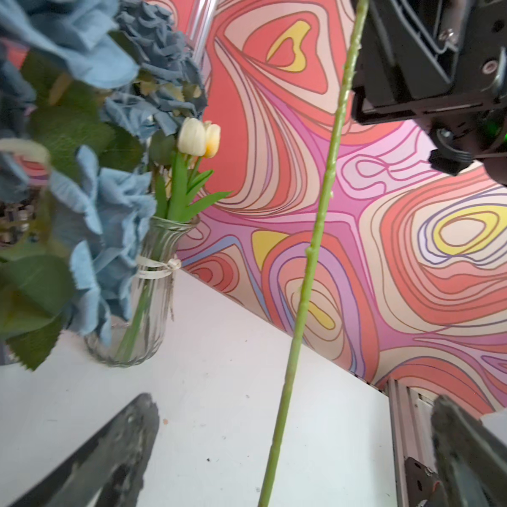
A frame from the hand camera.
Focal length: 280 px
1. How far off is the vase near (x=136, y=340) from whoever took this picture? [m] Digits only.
0.392
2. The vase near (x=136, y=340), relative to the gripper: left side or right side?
left
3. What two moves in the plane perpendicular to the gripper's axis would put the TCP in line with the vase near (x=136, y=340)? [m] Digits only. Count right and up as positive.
[-0.211, -0.195]
